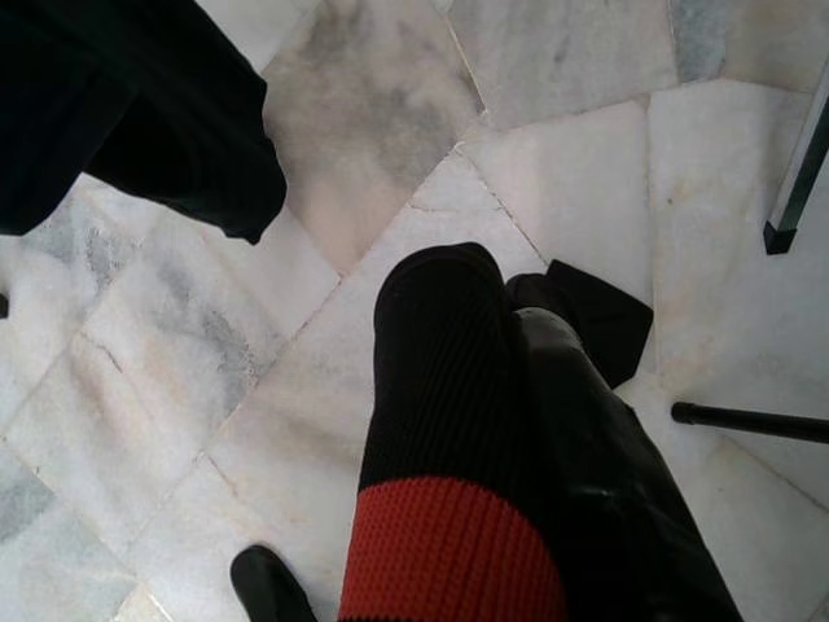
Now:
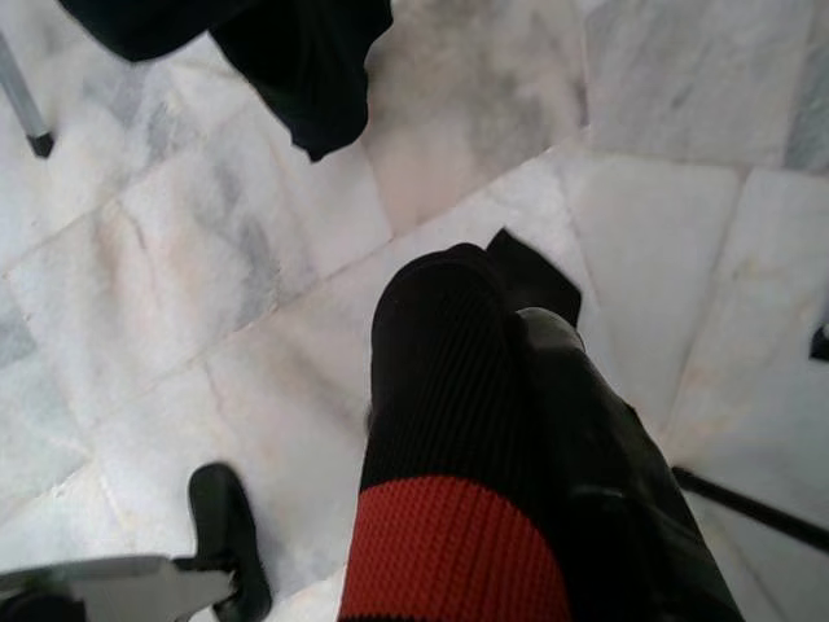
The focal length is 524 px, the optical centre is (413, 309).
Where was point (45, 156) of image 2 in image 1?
[5, 316]
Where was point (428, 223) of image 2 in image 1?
[368, 254]
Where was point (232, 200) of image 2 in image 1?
[184, 296]
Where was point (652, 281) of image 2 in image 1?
[594, 234]
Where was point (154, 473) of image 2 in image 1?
[197, 575]
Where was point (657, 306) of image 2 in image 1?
[607, 256]
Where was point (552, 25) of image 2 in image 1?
[419, 29]
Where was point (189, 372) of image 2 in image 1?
[198, 470]
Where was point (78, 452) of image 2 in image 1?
[122, 580]
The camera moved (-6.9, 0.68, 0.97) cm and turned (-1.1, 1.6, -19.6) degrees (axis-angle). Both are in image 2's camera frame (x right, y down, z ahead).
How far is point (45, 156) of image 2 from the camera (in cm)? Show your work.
In image 1: (5, 316)
Lens distortion: small
With the camera's turn undone = (5, 316) rotated by (1.1, -1.6, 19.6) degrees = (4, 163)
Parallax in x = 4 - 45 = -41 px
Pixels from centre = 4 - 413 = -409 px
Depth = (focal length * move right - pixels from centre * move ahead) / parallax = (524 * (-6.9) - (-409) * 0.97) / (-41) = (-3615.6 - (-396.73)) / (-41) = -3218.87 / (-41) = 78.5 cm
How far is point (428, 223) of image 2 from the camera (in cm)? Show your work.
In image 1: (368, 254)
Lens distortion: small
With the camera's turn undone = (368, 254) rotated by (1.1, -1.6, 19.6) degrees = (376, 229)
Parallax in x = 376 - 428 = -52 px
Pixels from centre = 376 - 413 = -37 px
Depth = (focal length * move right - pixels from centre * move ahead) / parallax = (524 * (-6.9) - (-37) * 0.97) / (-52) = (-3615.6 - (-35.89)) / (-52) = -3579.71 / (-52) = 68.8 cm
